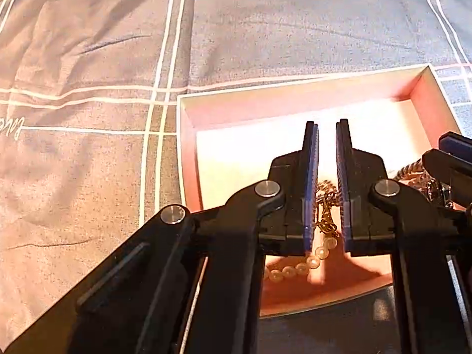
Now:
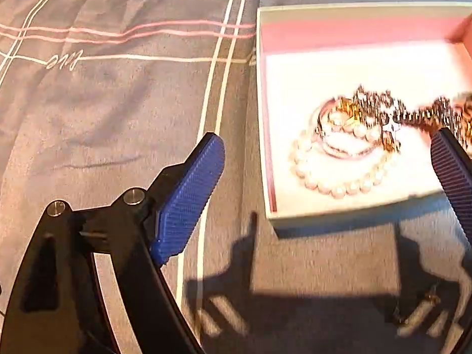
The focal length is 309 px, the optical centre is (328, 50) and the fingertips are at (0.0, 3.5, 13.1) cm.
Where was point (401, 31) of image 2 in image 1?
[339, 98]
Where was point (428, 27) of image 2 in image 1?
[371, 90]
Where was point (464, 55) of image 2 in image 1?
[410, 113]
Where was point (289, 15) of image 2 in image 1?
[211, 97]
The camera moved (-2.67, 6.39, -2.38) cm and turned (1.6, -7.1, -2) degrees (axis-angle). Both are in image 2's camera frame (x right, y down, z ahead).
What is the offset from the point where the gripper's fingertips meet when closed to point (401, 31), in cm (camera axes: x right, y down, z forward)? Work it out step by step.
Match in image 1: (339, 98)
Lens distortion: small
Without the rotation = (339, 98) rotated by (-1.6, 7.1, 2) degrees = (376, 109)
Parallax in y = 109 - 31 = 78 px
Pixels from centre = 109 - 50 = 59 px
Depth = (focal length * move down - pixels from centre * move ahead) / parallax = (309 * 6.39 - 59 * (-2.38)) / 78 = (1974.51 - (-140.42)) / 78 = 2114.93 / 78 = 27.1 cm
Right of the camera ≈ 6.6 cm
Down from the camera ≈ -1.7 cm
Offset = (right, down, depth) - fingertips = (6.6, -1.7, 27.1) - (0.0, 3.5, 13.1) = (6.6, -5.2, 14.0) cm
Between the fingers? no
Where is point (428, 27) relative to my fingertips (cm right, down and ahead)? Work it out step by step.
Match in image 1: (371, 90)
Lens distortion: small
Without the rotation = (371, 90) rotated by (-1.6, 7.1, 2) degrees = (410, 102)
Parallax in y = 102 - 27 = 75 px
Pixels from centre = 102 - 50 = 52 px
Depth = (focal length * move down - pixels from centre * move ahead) / parallax = (309 * 6.39 - 52 * (-2.38)) / 75 = (1974.51 - (-123.76)) / 75 = 2098.27 / 75 = 28.0 cm
Right of the camera ≈ 9.4 cm
Down from the camera ≈ -2.1 cm
Offset = (right, down, depth) - fingertips = (9.4, -2.1, 28.0) - (0.0, 3.5, 13.1) = (9.4, -5.6, 14.9) cm
Between the fingers? no
